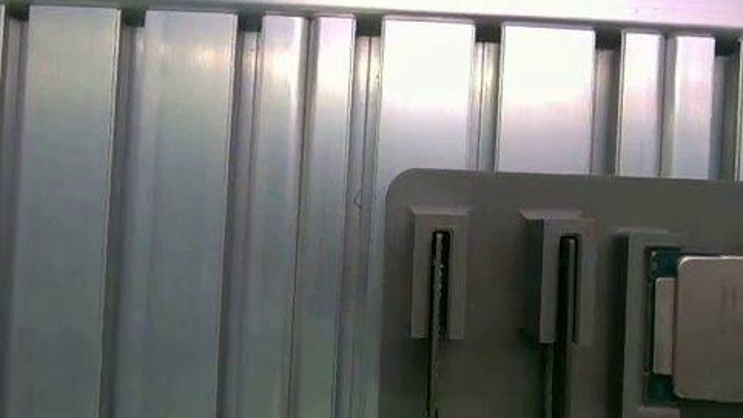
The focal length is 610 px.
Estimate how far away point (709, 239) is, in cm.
19.2
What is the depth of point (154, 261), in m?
0.202
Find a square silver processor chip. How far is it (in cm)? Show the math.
Position in the image: (739, 304)
Edge pixels: (736, 402), (741, 256)
Apparent size = √((741 − 736)² + (402 − 256)²) = 146 px
Actual size ≈ 4.3 cm
Distance from the camera = focal length × actual size ÷ apparent size = 610 × 4.3 ÷ 146 = 18.0 cm
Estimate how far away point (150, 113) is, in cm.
20.3
